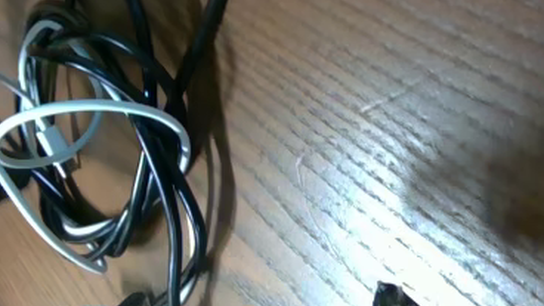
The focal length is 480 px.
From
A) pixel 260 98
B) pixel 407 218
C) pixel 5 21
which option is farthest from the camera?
pixel 5 21

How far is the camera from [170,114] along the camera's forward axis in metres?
0.162

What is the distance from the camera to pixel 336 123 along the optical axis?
0.129m

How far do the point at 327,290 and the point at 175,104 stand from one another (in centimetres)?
7.8

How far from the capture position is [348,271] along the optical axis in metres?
0.134

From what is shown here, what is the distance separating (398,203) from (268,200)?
43 mm

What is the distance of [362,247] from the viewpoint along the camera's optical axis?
0.130 metres

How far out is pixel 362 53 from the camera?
12.1 cm

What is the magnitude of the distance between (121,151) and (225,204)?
0.195 feet

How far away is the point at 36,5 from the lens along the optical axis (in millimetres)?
210

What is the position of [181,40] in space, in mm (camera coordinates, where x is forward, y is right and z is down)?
(162, -31, -38)

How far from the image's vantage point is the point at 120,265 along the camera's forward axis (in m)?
0.210

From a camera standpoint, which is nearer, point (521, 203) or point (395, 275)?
point (521, 203)

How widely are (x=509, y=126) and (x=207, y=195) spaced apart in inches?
3.85

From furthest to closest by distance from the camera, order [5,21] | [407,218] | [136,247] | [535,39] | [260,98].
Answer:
1. [5,21]
2. [136,247]
3. [260,98]
4. [407,218]
5. [535,39]

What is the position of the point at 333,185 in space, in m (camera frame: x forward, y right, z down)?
(0.133, 0.017, 0.009)

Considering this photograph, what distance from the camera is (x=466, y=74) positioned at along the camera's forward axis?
0.107m

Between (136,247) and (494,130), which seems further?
(136,247)

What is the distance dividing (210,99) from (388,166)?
64 millimetres

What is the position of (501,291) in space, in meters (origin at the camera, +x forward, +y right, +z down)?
(0.109, 0.052, 0.031)

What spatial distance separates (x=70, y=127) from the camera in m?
0.216
